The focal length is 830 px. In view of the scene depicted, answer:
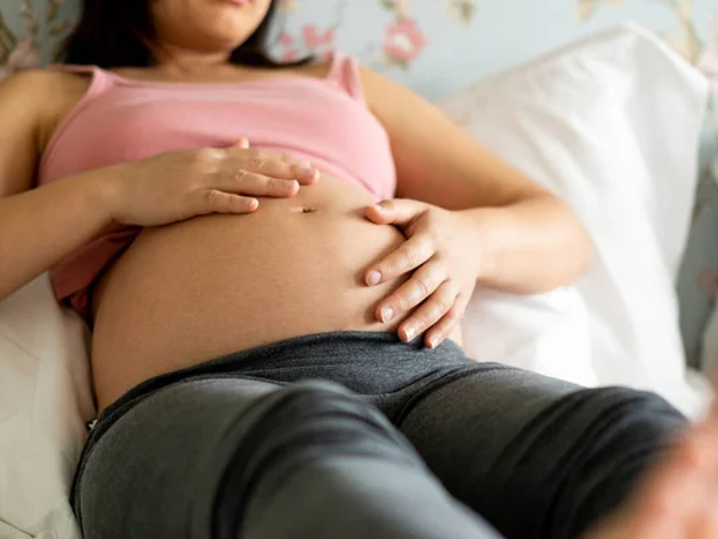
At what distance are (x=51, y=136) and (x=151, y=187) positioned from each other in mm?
237

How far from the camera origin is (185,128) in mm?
946

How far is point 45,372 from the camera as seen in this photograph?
843 millimetres

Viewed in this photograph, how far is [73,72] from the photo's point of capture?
106 centimetres

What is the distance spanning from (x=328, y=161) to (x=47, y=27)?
1.74ft

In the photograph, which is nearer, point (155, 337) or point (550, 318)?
point (155, 337)

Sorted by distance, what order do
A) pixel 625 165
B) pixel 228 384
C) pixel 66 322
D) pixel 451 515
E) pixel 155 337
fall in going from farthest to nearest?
pixel 625 165, pixel 66 322, pixel 155 337, pixel 228 384, pixel 451 515

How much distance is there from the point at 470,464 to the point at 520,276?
0.43 metres

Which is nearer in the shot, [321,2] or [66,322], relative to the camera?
[66,322]

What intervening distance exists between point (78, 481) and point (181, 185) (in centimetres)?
29

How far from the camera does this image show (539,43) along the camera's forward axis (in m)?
1.39

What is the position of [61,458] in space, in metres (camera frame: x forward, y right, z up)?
(0.77, -0.27, -0.17)

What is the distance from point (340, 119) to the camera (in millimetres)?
1000

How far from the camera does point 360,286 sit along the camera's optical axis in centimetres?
78

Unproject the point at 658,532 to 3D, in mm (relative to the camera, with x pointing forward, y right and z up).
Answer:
(369, 133, -117)

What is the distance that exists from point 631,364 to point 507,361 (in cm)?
23

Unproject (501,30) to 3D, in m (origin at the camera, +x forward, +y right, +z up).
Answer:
(1.38, 0.24, 0.40)

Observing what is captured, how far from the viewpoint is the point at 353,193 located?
0.89 metres

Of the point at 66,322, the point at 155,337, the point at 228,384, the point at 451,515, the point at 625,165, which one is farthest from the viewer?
the point at 625,165

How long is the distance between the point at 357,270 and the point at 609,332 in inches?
20.6

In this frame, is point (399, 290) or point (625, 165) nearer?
point (399, 290)

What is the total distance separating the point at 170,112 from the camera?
95 centimetres

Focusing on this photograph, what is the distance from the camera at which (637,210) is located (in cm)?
123
